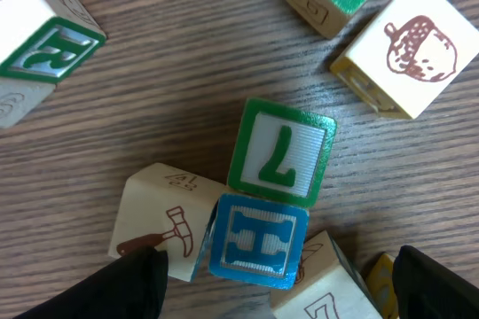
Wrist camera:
Query: The direction from the acorn cube located at x=419, y=53 to the hammer cube located at x=162, y=231 in the image: down or up?
Result: Down
Query: Horizontally in the image, is the acorn cube located at x=419, y=53 on the left or the right of the hammer cube located at x=162, y=231?
Result: Right
Query: Does 0.9 centimeters of forward motion overshoot the acorn cube located at x=419, y=53, in terms of where the gripper's fingertips end up? True or false?
Result: False
